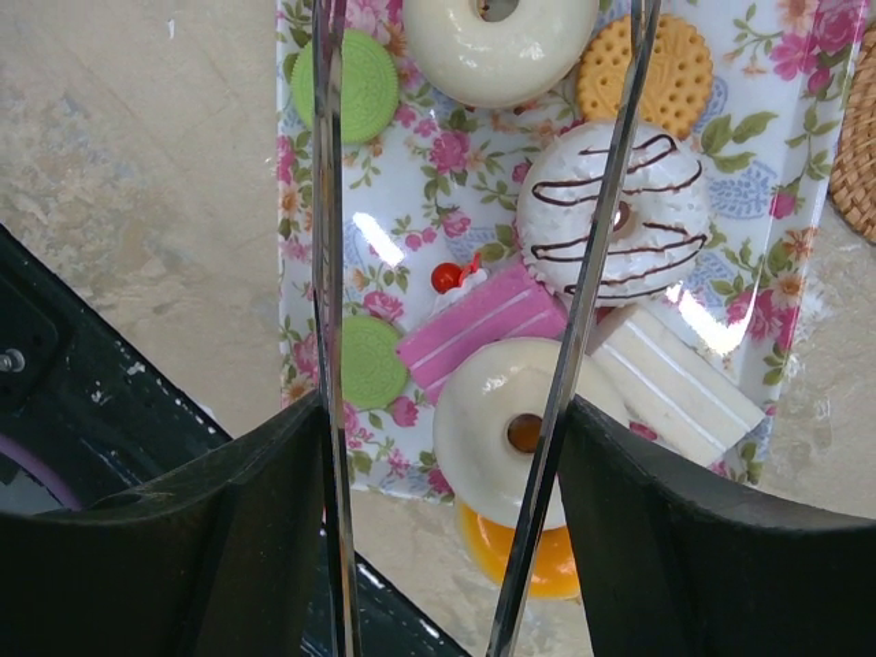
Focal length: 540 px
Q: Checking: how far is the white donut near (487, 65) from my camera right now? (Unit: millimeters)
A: The range from the camera to the white donut near (487, 65) is 187 mm.
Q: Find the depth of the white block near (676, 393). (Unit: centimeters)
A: In this image, the depth of the white block near (676, 393) is roughly 20.3 cm.
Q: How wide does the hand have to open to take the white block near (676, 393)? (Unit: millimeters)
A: The white block near (676, 393) has a width of 32 mm.
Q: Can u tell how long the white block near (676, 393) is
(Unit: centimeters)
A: At its longest, the white block near (676, 393) measures roughly 6.9 cm.
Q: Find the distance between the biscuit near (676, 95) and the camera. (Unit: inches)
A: Along the camera's viewing axis, the biscuit near (676, 95) is 7.7 in out.
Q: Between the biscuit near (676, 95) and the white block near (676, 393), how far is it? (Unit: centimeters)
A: Taking depth into account, the white block near (676, 393) and the biscuit near (676, 95) are 11.0 cm apart.
